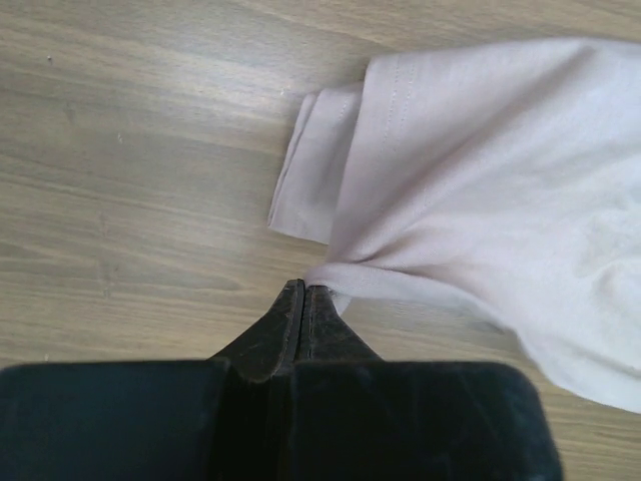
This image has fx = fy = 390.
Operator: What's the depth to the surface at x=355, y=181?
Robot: 19.7 cm
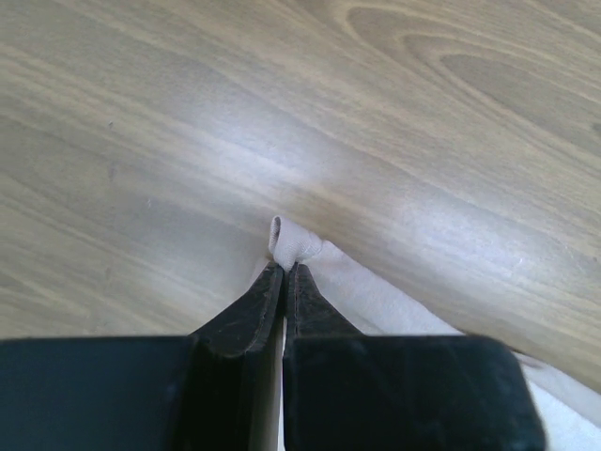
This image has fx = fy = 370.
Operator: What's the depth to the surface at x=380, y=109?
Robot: 20.2 cm
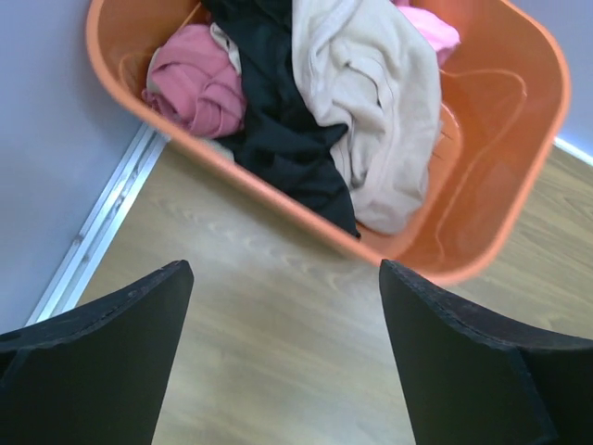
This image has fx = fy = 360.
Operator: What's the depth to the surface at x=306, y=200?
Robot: 36.2 cm
